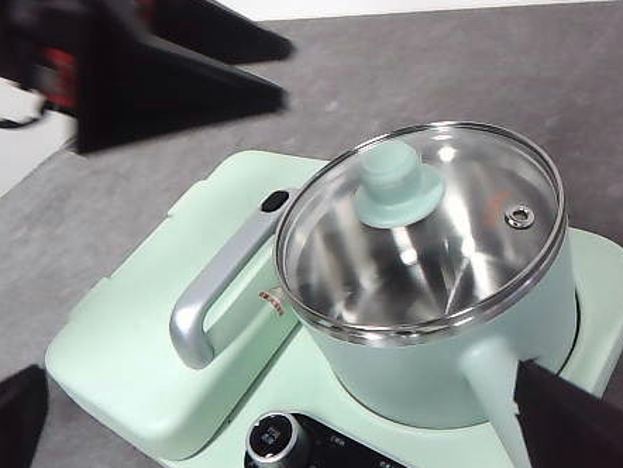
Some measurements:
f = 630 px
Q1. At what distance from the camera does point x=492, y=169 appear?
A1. 356 millimetres

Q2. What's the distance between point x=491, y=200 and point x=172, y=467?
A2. 253 millimetres

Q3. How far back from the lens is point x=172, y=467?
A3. 399 millimetres

